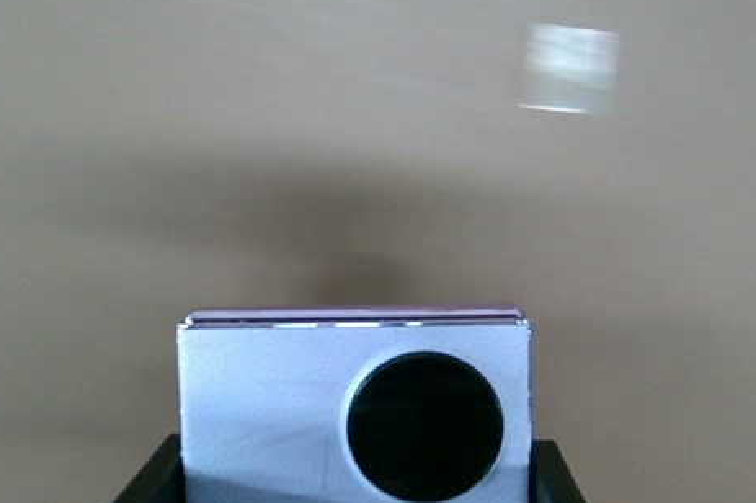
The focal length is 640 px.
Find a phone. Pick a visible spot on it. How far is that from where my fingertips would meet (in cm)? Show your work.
Where the fingertips would meet: at (362, 458), depth: about 16.4 cm
Phone: at (358, 436), depth: about 12.6 cm
Forward = object depth - fingertip depth = 12.6 - 16.4 = -3.8 cm
Right of the fingertips: about 0.2 cm
Down from the fingertips: about -1.9 cm
Distance = sqrt(forward^2 + right^2 + down^2) = sqrt((-3.8)^2 + 0.2^2 + (-1.9)^2) = 4.3 cm
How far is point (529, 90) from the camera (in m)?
0.226
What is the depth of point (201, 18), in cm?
22.0
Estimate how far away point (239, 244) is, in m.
0.234
